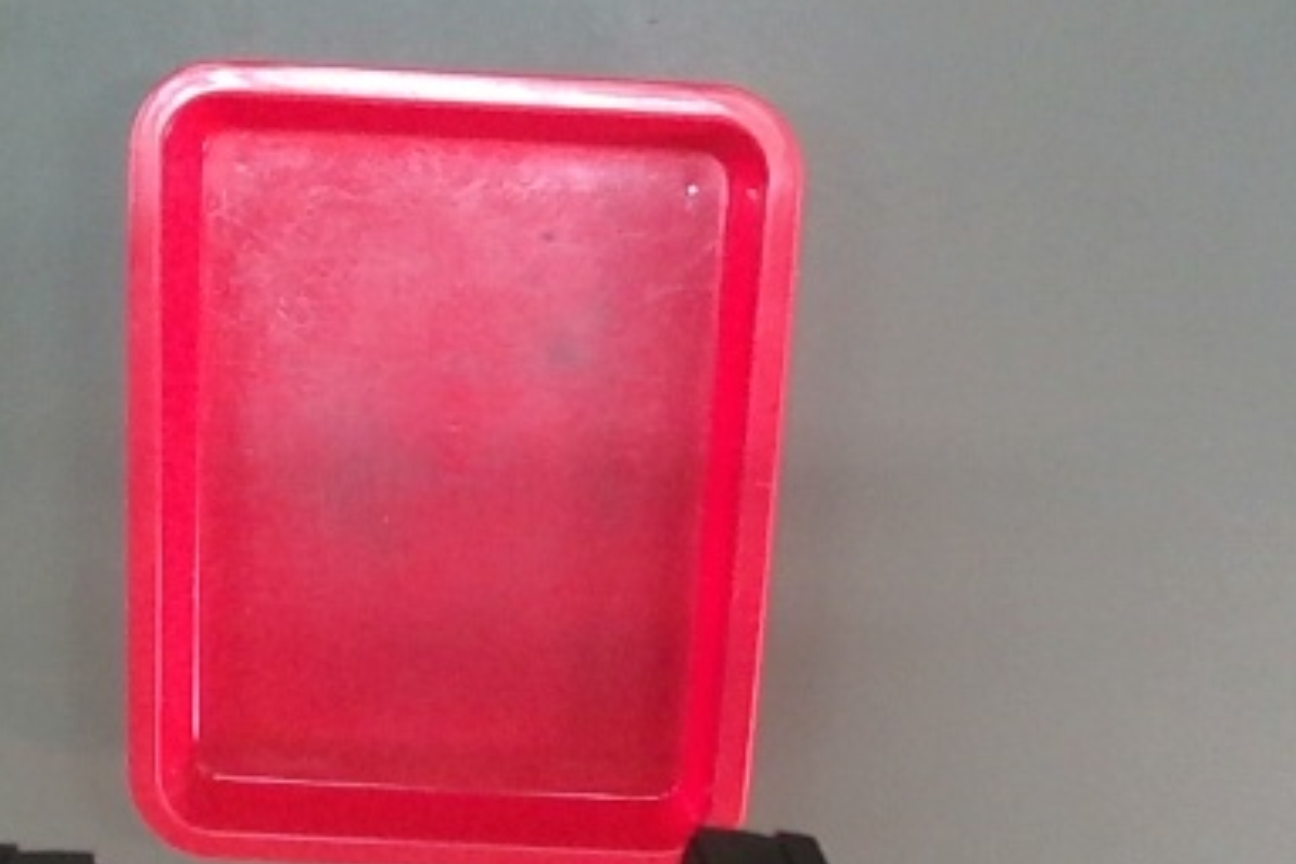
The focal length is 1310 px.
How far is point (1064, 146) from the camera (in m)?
0.537
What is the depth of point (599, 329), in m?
0.550
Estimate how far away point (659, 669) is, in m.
0.574
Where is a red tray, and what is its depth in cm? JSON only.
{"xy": [464, 318], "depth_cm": 55.0}
